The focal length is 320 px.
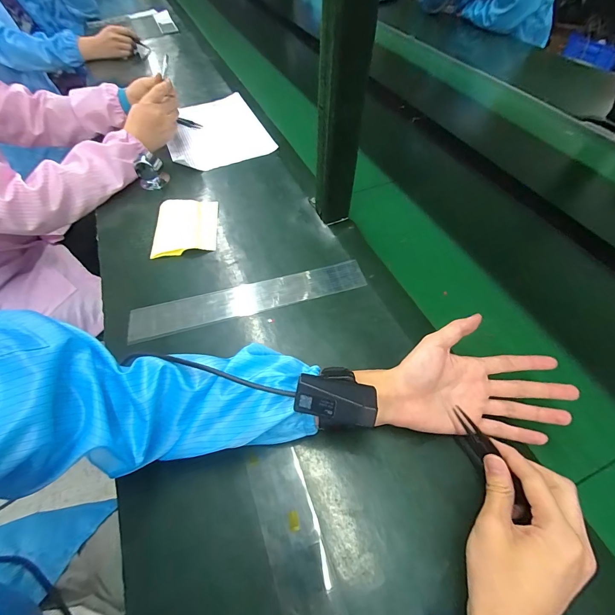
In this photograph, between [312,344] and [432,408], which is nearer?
[432,408]

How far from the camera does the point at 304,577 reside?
0.27 m

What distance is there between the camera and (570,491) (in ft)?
0.84

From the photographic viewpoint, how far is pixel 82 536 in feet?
1.30

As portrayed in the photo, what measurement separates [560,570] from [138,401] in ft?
1.08

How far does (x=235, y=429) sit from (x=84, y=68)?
56.11 inches

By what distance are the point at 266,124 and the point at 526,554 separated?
2.728 ft

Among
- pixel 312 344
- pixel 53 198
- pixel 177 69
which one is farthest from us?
pixel 177 69

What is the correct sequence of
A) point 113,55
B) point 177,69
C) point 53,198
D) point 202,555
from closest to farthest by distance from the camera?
point 202,555 → point 53,198 → point 177,69 → point 113,55

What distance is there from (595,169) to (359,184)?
0.60m

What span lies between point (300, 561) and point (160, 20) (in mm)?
1847

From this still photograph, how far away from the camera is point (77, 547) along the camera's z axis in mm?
381

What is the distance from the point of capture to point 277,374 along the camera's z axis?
0.31 m

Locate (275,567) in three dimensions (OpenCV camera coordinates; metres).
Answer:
(-0.027, 0.224, 0.276)

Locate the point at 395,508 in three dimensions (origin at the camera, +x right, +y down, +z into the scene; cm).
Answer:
(8.1, 18.5, 29.4)

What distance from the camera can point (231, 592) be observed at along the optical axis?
0.885ft

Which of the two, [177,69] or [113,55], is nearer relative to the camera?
[177,69]

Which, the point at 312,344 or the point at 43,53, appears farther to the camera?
the point at 43,53

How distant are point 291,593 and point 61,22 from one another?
7.047 feet

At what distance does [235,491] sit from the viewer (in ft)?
1.02

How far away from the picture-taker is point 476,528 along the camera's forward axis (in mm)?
251

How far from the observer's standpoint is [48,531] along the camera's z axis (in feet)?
1.31

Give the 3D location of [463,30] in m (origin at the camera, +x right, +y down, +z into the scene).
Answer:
(0.624, -1.108, 1.279)
